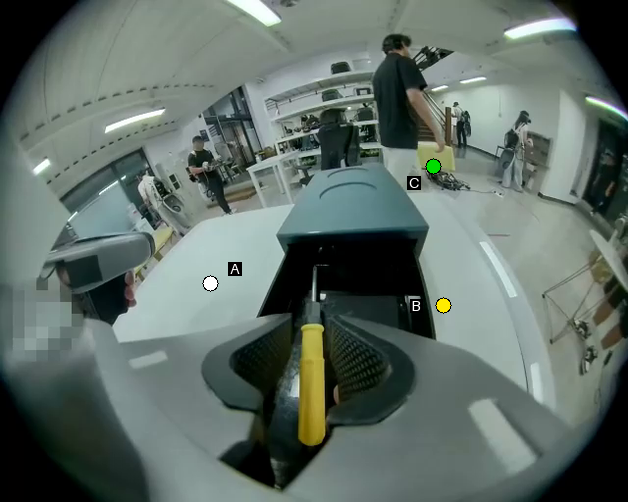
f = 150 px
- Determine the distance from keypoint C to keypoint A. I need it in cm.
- 256.7cm
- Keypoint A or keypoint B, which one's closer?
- Keypoint B
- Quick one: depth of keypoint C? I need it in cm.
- 156.5cm
